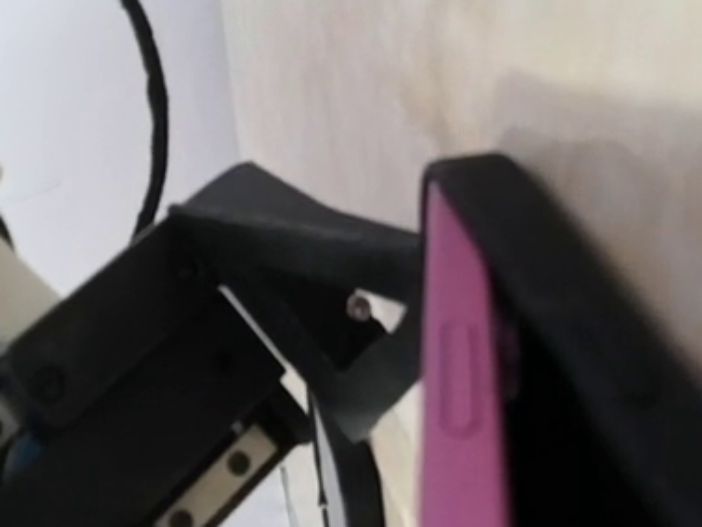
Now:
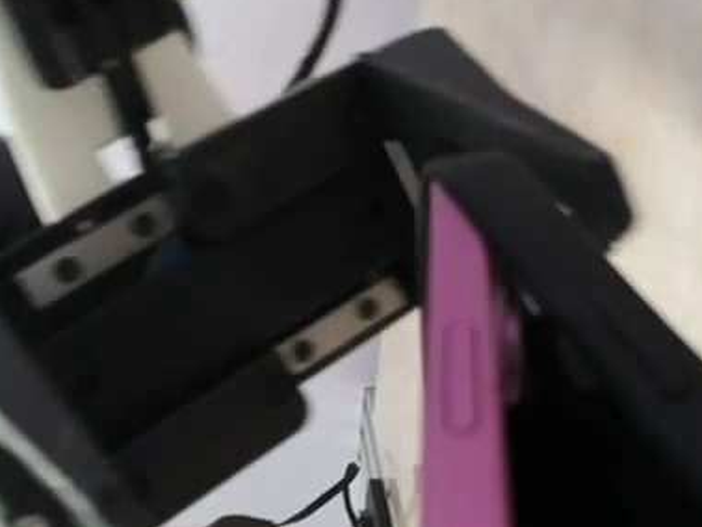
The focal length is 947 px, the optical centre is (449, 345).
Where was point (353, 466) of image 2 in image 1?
out of view
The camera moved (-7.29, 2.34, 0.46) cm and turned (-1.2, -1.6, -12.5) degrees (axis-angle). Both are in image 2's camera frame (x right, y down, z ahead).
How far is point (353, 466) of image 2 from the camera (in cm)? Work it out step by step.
Same point in image 1: out of view, so can't triangulate
Estimated depth ~ 72.3 cm
